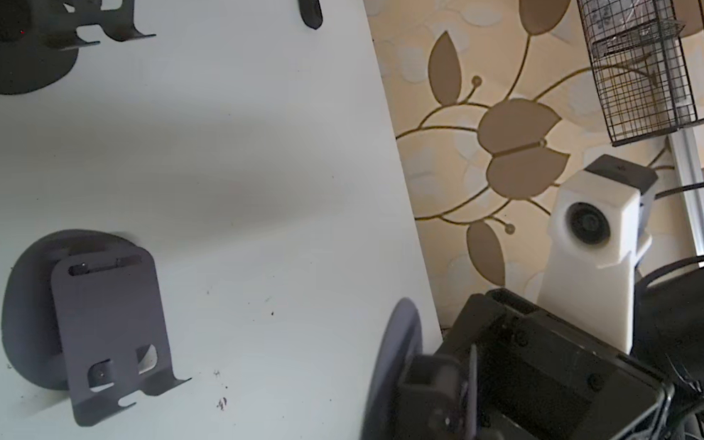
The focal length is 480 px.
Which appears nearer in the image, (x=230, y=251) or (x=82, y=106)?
(x=82, y=106)

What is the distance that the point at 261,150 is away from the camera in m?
0.470

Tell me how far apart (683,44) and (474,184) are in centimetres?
36.8

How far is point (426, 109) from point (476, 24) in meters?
0.153

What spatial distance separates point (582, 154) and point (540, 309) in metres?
0.534

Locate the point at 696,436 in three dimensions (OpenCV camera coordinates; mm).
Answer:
(233, 139, 285)

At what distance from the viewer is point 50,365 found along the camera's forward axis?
0.997ft

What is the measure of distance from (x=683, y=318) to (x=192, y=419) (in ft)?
1.066

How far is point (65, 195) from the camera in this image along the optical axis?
32.3 cm

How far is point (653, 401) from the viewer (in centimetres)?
17.3

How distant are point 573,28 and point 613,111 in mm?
140

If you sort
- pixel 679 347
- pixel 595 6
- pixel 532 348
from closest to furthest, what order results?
1. pixel 532 348
2. pixel 679 347
3. pixel 595 6

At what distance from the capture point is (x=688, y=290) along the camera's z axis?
246 mm

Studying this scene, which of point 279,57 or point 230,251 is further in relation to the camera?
point 279,57

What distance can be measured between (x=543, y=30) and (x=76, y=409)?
0.680 meters

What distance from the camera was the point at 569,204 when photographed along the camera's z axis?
19.1 cm

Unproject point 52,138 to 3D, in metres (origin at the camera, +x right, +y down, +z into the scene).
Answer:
(-0.163, -0.046, 0.322)

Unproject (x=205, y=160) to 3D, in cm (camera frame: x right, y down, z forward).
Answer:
(-10.7, -4.6, 41.3)

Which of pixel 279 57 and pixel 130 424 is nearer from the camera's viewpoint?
pixel 130 424

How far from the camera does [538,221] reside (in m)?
0.723

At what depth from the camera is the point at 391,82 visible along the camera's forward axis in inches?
31.89

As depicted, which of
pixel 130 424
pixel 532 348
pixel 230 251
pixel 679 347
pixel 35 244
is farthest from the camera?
pixel 230 251

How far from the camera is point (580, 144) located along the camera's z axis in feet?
2.201
